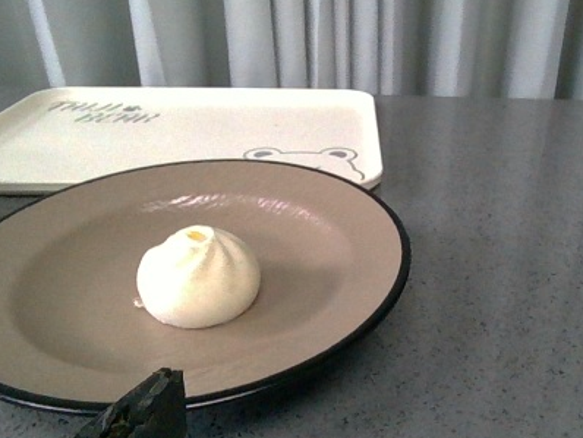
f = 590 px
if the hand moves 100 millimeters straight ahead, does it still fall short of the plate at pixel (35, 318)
Yes

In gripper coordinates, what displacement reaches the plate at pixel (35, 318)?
Left by 160 millimeters, down by 90 millimeters, forward by 142 millimeters

